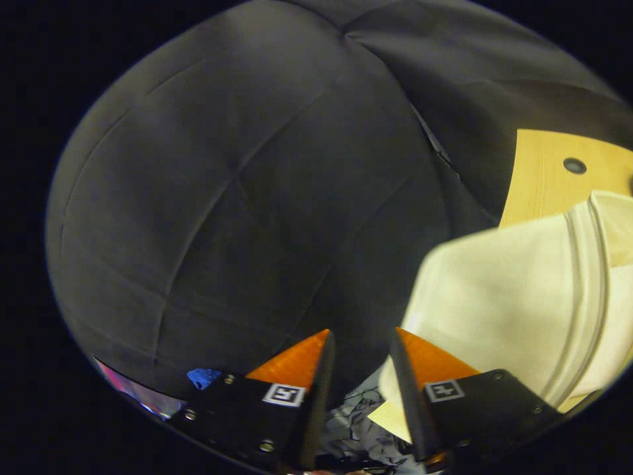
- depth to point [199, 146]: 36 cm
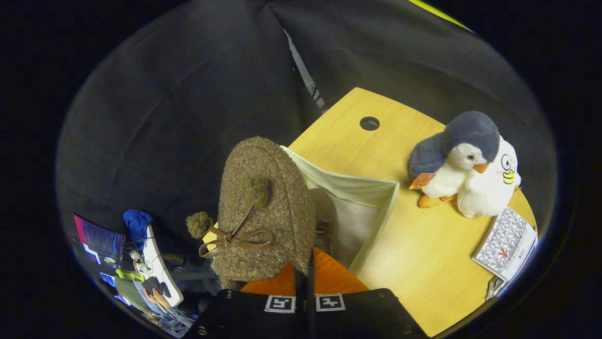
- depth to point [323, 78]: 71 cm
